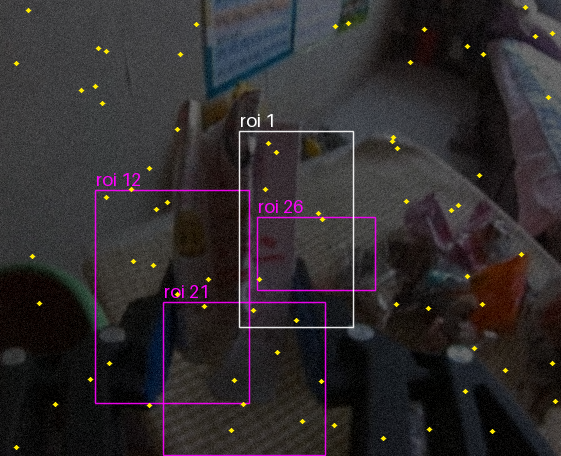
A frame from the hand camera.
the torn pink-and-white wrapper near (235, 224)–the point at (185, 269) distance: 20 millimetres.
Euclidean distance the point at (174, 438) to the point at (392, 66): 2310 millimetres.
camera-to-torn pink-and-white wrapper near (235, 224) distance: 100 millimetres.
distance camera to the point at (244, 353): 107 millimetres.
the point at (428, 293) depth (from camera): 316 millimetres.
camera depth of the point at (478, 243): 348 millimetres.
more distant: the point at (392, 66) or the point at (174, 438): The point at (392, 66).
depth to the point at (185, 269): 98 millimetres.
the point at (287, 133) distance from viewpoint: 114 millimetres.
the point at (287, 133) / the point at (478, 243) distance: 332 millimetres.
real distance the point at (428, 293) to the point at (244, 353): 264 millimetres.
